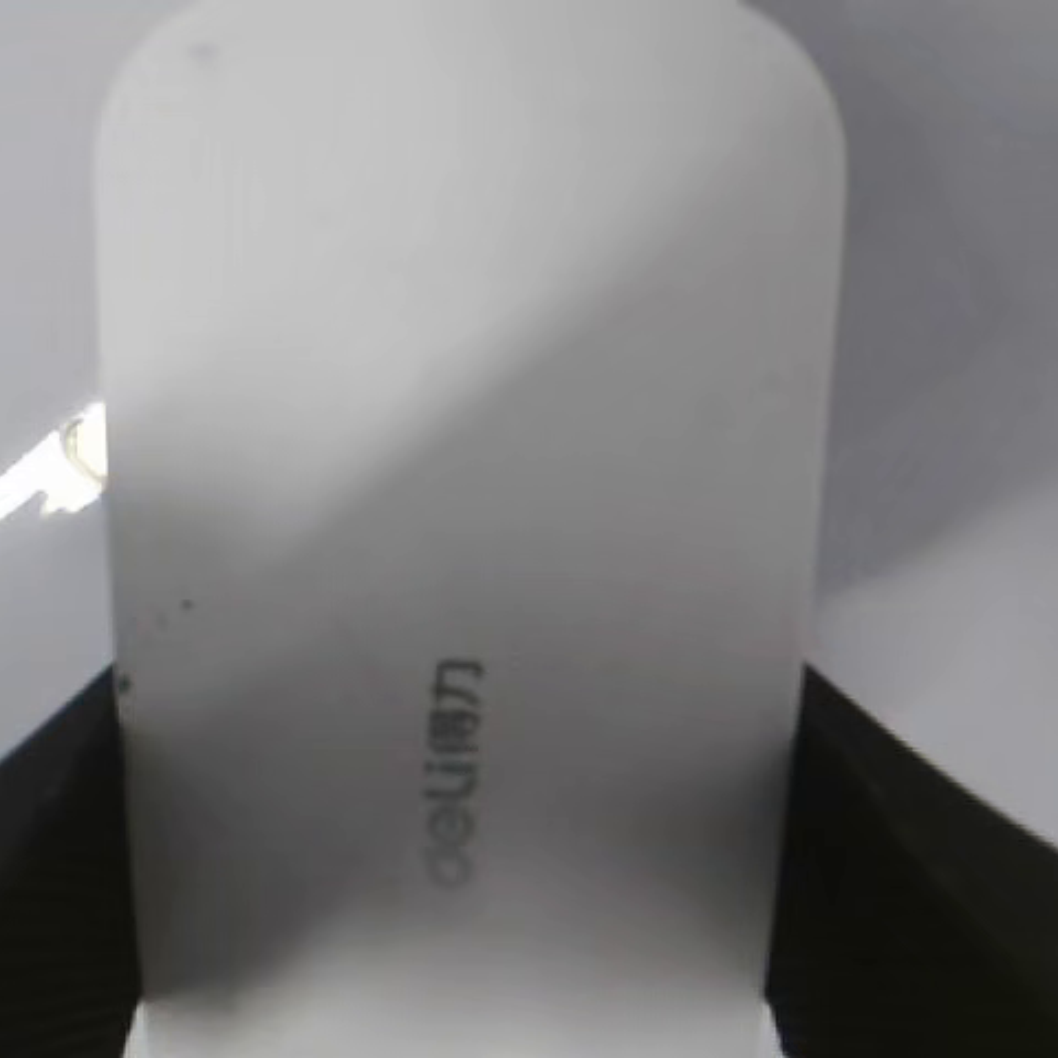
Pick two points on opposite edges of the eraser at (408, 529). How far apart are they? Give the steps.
Real size: about 6.1 cm
Opposite edges: (111, 529), (816, 529)
Size in the image = 816 - 111 = 705 px
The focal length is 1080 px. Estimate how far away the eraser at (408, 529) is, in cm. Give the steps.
Distance = focal length * real size / size in the image = 1080 * 6.1 / 705 = 9.3 cm
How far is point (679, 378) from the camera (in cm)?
8.9
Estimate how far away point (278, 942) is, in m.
0.100
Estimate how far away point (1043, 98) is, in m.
0.140
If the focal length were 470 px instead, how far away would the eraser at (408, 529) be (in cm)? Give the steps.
Distance = focal length * real size / size in the image = 470 * 6.1 / 705 = 4.1 cm
